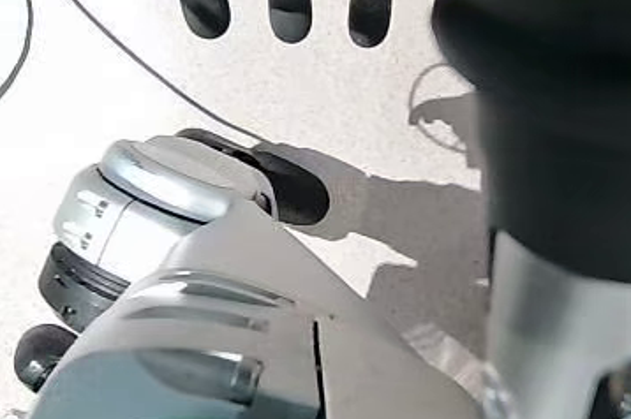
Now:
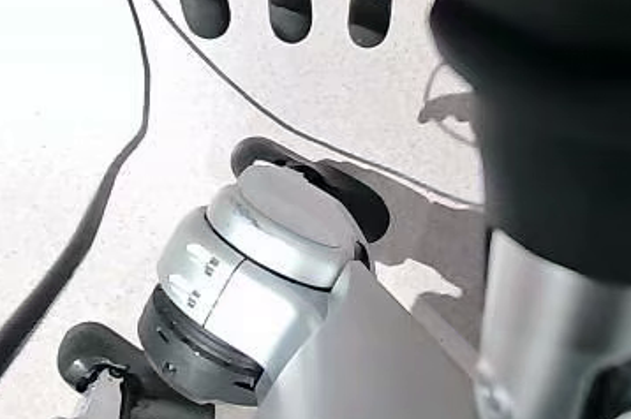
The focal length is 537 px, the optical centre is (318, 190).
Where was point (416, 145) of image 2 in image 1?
[350, 123]
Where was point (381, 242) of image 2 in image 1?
[326, 220]
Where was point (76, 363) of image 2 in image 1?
[33, 364]
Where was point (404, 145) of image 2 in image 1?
[338, 124]
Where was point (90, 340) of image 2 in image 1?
[48, 342]
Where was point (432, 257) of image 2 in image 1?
[377, 230]
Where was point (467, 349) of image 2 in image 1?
[419, 314]
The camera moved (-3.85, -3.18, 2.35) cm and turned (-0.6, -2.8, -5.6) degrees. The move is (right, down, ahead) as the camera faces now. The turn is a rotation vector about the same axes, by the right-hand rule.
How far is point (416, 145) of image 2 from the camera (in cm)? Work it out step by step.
Same point in image 1: (350, 123)
Lens distortion: small
Corrected for the turn = (350, 123) rotated by (0.6, 2.8, 5.6) degrees = (383, 122)
Disparity in x = 383 - 416 = -33 px
Pixels from centre = 383 - 318 = 65 px
Depth = (focal length · move right - pixels from centre · move ahead) / disparity = (537 · (-3.85) - 65 · 2.35) / (-33) = (-2067.45 - 152.75) / (-33) = -2220.2 / (-33) = 67.3 cm
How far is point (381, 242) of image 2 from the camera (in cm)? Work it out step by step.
Same point in image 1: (326, 220)
Lens distortion: small
Corrected for the turn = (326, 220) rotated by (0.6, 2.8, 5.6) degrees = (350, 216)
Disparity in x = 350 - 381 = -31 px
Pixels from centre = 350 - 318 = 32 px
Depth = (focal length · move right - pixels from centre · move ahead) / disparity = (537 · (-3.85) - 32 · 2.35) / (-31) = (-2067.45 - 75.2) / (-31) = -2142.65 / (-31) = 69.1 cm
